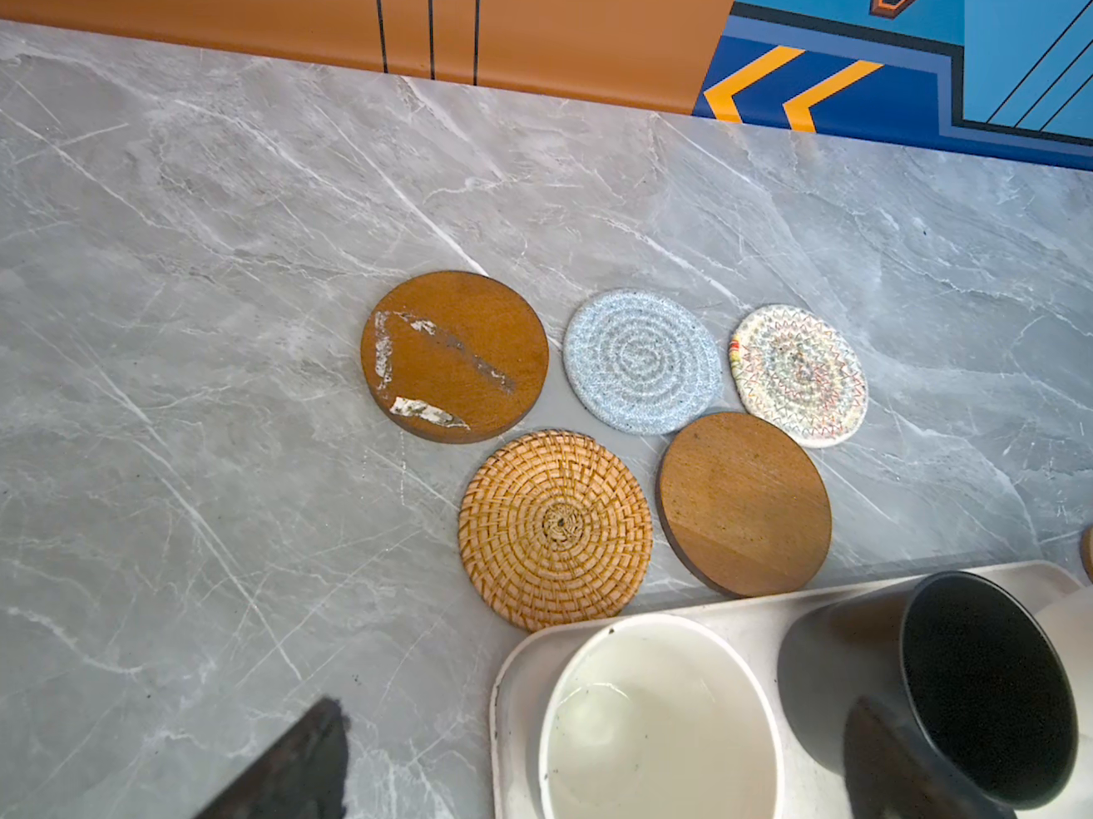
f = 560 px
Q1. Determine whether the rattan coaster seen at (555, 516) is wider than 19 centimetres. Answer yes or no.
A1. no

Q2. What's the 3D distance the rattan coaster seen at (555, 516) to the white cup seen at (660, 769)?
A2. ~12.5 centimetres

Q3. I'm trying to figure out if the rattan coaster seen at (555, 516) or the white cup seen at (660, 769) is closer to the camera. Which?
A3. the white cup

